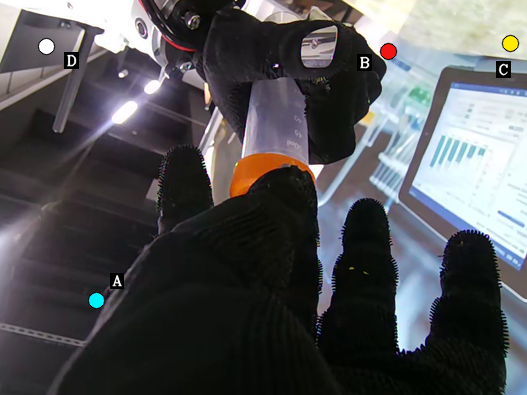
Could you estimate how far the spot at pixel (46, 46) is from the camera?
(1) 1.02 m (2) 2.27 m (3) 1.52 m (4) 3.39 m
(1)
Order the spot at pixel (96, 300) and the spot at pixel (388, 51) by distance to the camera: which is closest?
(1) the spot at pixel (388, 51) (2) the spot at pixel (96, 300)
(1)
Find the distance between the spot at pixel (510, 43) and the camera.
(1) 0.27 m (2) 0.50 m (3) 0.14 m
(2)
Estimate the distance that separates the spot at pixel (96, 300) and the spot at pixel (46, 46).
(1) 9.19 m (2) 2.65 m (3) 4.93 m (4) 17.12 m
(2)
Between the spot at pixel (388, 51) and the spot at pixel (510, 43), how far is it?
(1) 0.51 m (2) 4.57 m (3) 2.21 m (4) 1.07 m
(1)
